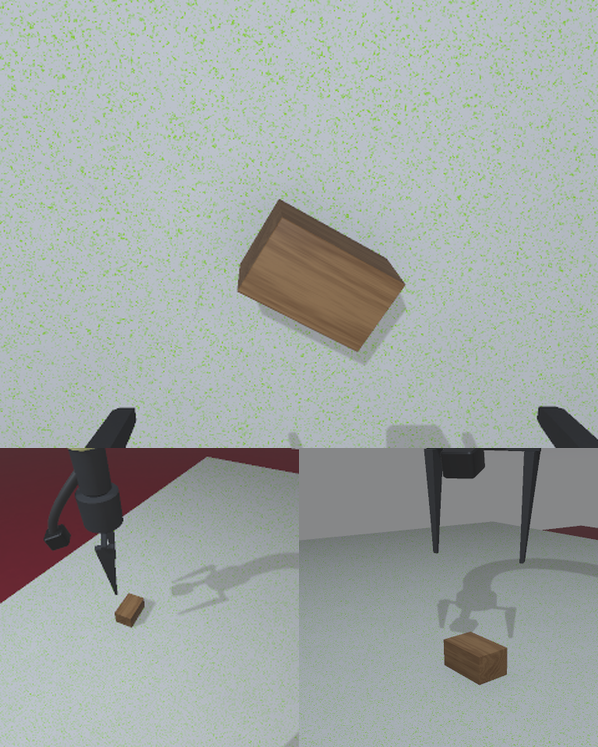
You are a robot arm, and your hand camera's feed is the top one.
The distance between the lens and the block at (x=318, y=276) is 0.22 meters.
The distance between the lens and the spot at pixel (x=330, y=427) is 0.29 meters.
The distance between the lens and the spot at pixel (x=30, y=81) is 0.22 meters.
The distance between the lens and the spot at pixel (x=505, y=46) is 0.23 meters.
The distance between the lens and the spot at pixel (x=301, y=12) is 0.22 meters.
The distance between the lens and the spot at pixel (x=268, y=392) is 0.28 meters.
